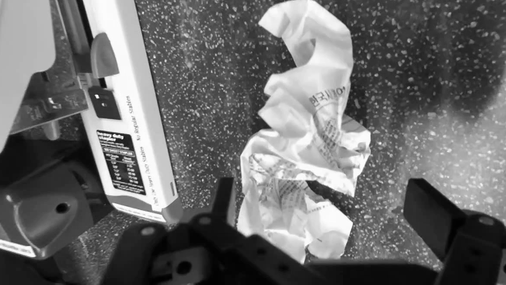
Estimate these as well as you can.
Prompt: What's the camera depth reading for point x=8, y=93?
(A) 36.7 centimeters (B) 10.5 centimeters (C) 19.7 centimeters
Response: (C)

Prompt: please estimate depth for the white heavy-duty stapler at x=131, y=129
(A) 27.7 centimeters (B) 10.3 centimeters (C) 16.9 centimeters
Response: (A)

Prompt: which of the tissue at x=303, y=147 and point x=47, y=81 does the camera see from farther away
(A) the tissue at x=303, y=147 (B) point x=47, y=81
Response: (B)

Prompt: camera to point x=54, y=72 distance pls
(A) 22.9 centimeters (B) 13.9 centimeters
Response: (A)

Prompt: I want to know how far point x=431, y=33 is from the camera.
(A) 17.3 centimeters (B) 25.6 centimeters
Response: (A)

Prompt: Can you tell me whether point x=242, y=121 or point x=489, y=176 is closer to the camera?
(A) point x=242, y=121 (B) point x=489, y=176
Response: (B)

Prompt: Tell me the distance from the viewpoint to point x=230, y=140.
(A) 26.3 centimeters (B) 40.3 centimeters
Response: (A)

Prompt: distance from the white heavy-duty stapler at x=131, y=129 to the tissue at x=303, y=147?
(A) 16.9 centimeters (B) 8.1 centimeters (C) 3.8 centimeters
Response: (A)

